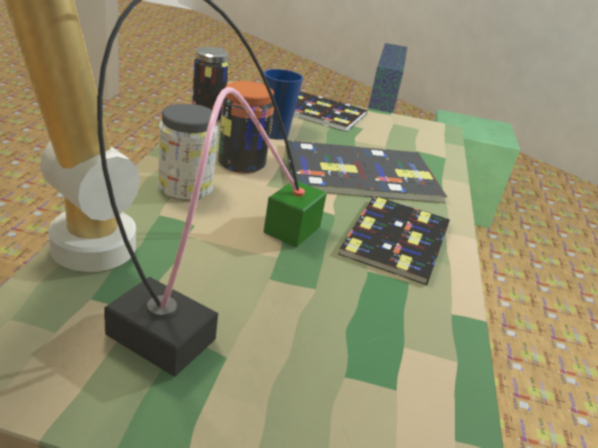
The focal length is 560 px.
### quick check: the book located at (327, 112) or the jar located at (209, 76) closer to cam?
The jar.

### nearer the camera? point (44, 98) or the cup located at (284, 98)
Point (44, 98).

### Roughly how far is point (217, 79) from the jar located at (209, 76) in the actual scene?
0.6 in.

